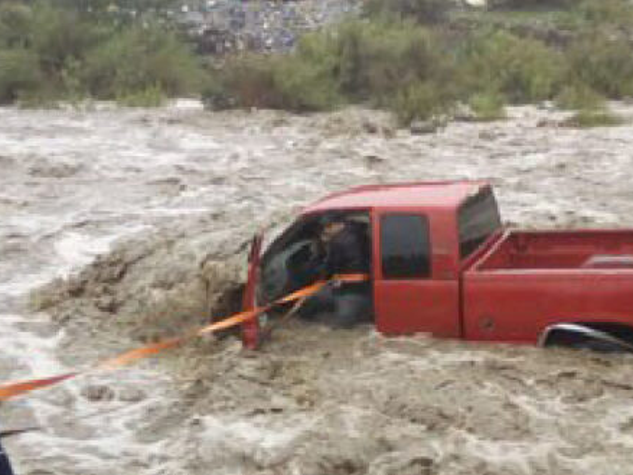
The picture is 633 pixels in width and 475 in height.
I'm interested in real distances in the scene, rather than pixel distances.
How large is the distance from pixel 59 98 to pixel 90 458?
1835 cm

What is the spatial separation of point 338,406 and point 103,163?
11319 millimetres

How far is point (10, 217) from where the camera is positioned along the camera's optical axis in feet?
48.5

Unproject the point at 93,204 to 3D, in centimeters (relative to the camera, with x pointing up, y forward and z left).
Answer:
(46, 1536, 307)

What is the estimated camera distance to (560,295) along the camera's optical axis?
7.42 metres

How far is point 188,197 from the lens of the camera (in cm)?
1556

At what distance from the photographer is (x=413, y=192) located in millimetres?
8155

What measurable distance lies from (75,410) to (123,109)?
52.7 feet

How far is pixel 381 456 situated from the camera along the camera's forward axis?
6807 millimetres

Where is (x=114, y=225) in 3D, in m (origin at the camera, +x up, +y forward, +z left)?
(0.14, 14.03, 2.53)

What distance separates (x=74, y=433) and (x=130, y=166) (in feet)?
34.3

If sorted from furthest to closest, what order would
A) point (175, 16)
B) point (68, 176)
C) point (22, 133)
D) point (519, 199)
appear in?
1. point (175, 16)
2. point (22, 133)
3. point (68, 176)
4. point (519, 199)

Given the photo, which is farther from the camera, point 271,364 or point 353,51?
point 353,51

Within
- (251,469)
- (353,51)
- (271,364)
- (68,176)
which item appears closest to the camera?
(251,469)

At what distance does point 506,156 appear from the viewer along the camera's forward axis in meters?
17.5

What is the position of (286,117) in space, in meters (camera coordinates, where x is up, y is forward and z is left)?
(2.34, 22.02, 0.59)

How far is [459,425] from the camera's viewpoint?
7199mm

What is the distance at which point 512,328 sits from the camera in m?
7.59

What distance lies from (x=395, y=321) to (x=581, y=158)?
33.0ft

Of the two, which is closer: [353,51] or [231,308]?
[231,308]

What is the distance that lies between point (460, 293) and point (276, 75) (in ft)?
51.5

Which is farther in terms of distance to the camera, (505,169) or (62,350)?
(505,169)

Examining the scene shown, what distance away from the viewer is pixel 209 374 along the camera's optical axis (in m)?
8.27
